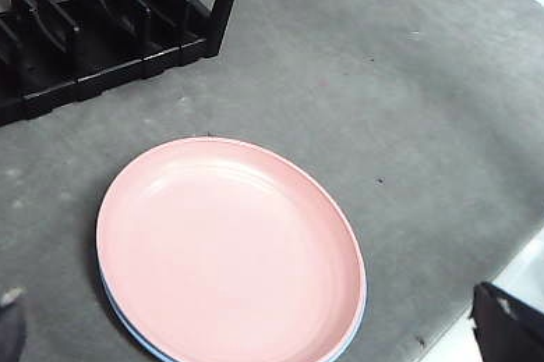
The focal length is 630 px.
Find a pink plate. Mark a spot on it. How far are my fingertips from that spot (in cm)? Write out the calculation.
Where the fingertips would meet: at (255, 306), depth ≈ 12.3 cm
Pink plate: at (232, 263), depth ≈ 48.1 cm
Ahead = object depth − fingertip depth = 48.1 − 12.3 = 35.8 cm
Right of the fingertips ≈ -1.5 cm
Down from the fingertips ≈ 5.4 cm
Straight-line distance = √(ahead² + right² + down²) = √(35.8² + (-1.5)² + 5.4²) = 36.2 cm
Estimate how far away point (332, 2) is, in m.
0.794
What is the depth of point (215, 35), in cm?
63.4
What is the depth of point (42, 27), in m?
0.567
